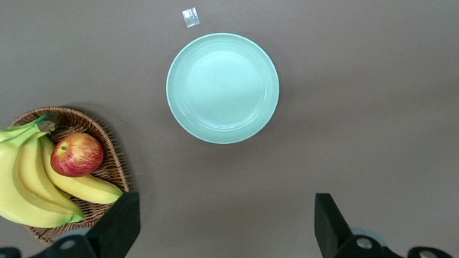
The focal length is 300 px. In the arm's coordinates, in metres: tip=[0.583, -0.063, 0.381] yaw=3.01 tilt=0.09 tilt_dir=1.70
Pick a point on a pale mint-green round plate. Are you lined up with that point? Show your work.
Pale mint-green round plate: at (222, 80)
Going straight down, the gripper lands at: (236, 83)
Gap right in the picture ≈ -0.026 m
Gap up in the picture ≈ 0.008 m
Picture right, in the arm's axes = (cos(yaw), sin(yaw)) = (cos(3.01), sin(3.01)) = (-0.991, 0.131)
Picture up, in the arm's axes = (-sin(yaw), cos(yaw)) = (-0.131, -0.991)
Move = gap right × picture right + gap up × picture up = -0.026 × (-0.991, 0.131) + 0.008 × (-0.131, -0.991) = (0.025, -0.011) m
Goal = tip + move = (0.583, -0.063) + (0.025, -0.011) = (0.608, -0.074) m
Length of the move = √(0.025² + (-0.011)²) = 0.027 m
Lined up (within 0.02 m)? 0.027 ≥ 0.02, so no
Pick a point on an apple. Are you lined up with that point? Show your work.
Apple: at (77, 155)
Going straight down, the gripper lands at: (236, 83)
Gap right in the picture ≈ -0.263 m
Gap up in the picture ≈ -0.101 m
Picture right, in the arm's axes = (cos(yaw), sin(yaw)) = (cos(3.01), sin(3.01)) = (-0.991, 0.131)
Picture up, in the arm's axes = (-sin(yaw), cos(yaw)) = (-0.131, -0.991)
Move = gap right × picture right + gap up × picture up = -0.263 × (-0.991, 0.131) + (-0.101) × (-0.131, -0.991) = (0.274, 0.066) m
Goal = tip + move = (0.583, -0.063) + (0.274, 0.066) = (0.857, 0.003) m
Length of the move = √(0.274² + 0.066²) = 0.282 m
Lined up (within 0.02 m)? 0.282 ≥ 0.02, so no
